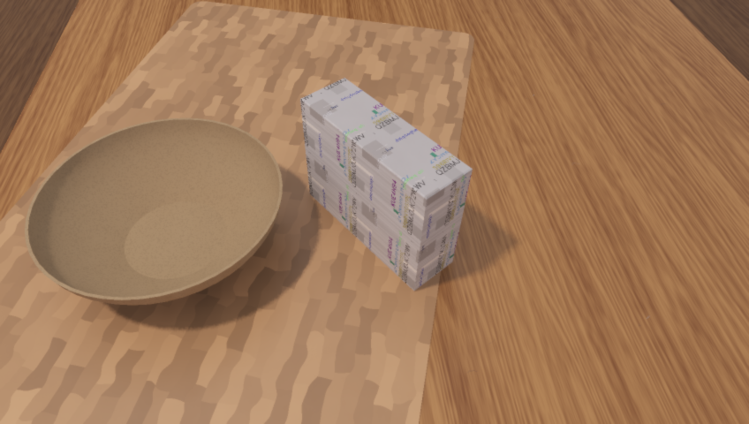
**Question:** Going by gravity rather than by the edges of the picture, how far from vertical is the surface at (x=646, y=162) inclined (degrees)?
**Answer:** 90 degrees

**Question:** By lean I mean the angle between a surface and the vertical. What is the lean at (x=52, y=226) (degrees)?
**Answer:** 37 degrees

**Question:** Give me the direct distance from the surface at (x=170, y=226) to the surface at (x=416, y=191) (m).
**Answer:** 0.20 m

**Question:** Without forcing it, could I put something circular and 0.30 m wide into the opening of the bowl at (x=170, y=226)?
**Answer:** no

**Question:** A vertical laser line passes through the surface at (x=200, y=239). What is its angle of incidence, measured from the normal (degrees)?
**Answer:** 0 degrees

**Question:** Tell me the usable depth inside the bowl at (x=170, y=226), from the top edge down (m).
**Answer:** 0.05 m

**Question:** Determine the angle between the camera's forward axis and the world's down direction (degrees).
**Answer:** 42 degrees

